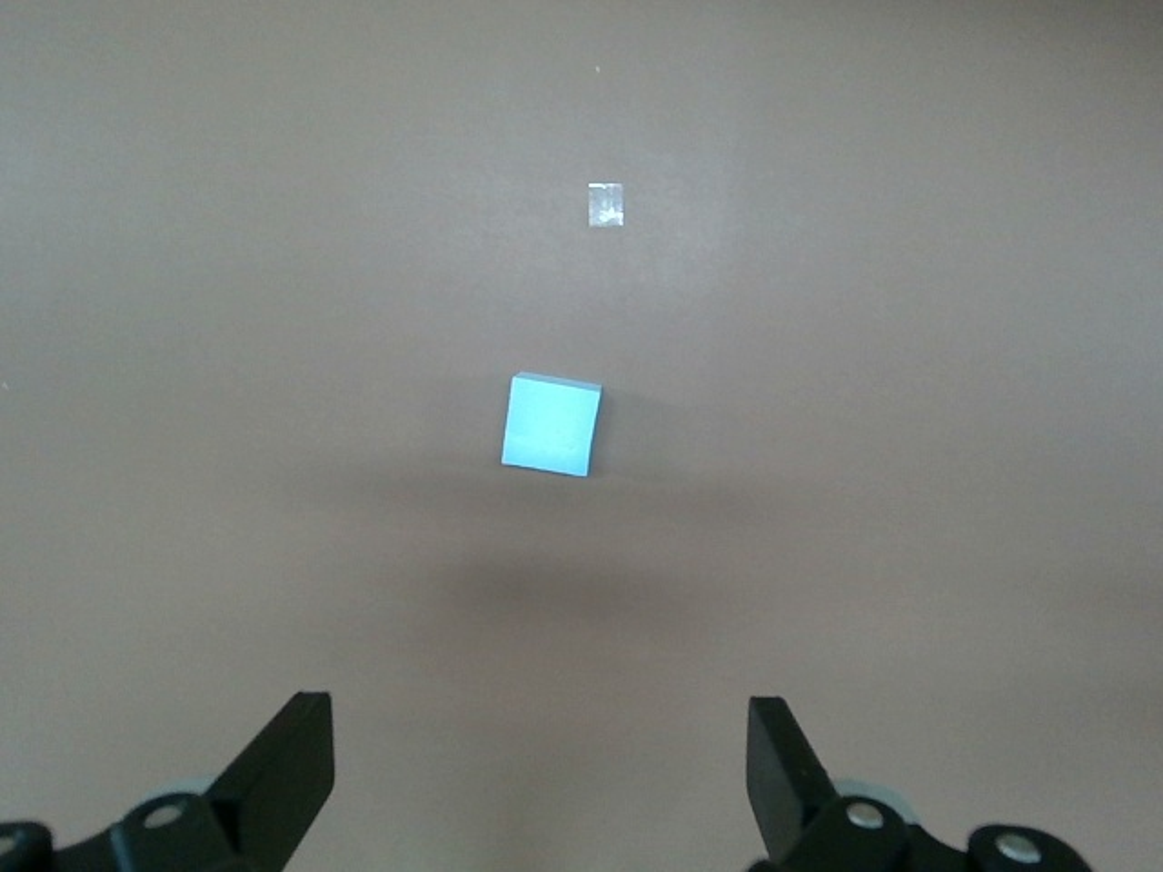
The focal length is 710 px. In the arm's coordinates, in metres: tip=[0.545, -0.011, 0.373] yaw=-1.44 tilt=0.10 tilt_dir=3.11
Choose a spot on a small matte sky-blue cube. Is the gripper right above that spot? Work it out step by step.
Small matte sky-blue cube: at (551, 422)
Where the gripper would land: (579, 448)
Error right in the picture ≈ -0.019 m
Error up in the picture ≈ 0.019 m
Picture right, in the arm's axes = (cos(yaw), sin(yaw)) = (cos(-1.44), sin(-1.44)) = (0.130, -0.991)
Picture up, in the arm's axes = (-sin(yaw), cos(yaw)) = (0.991, 0.130)
Move = error right · picture right + error up · picture up = -0.019 · (0.130, -0.991) + 0.019 · (0.991, 0.130) = (0.016, 0.021) m
New position = tip + move = (0.545, -0.011) + (0.016, 0.021) = (0.561, 0.010) m
Distance to move = √(0.016² + 0.021²) = 0.026 m
Lined up (within 0.02 m)? 0.026 ≥ 0.02, so no
